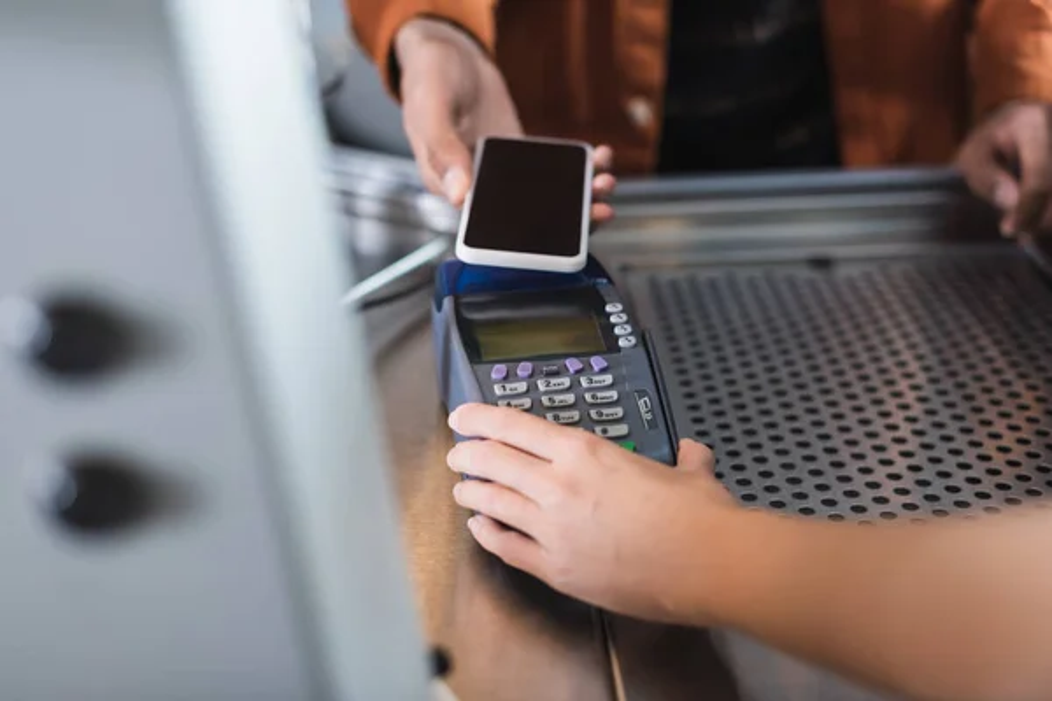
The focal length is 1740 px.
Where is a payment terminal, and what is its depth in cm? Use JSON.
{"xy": [549, 351], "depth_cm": 77.2}
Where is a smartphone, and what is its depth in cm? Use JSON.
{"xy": [528, 205], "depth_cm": 84.7}
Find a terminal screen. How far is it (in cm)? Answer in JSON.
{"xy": [537, 337], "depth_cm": 78.0}
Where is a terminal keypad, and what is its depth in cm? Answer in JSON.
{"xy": [568, 395], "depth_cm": 74.4}
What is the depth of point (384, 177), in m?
1.008
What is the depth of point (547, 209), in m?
0.844
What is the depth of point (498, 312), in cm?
79.1
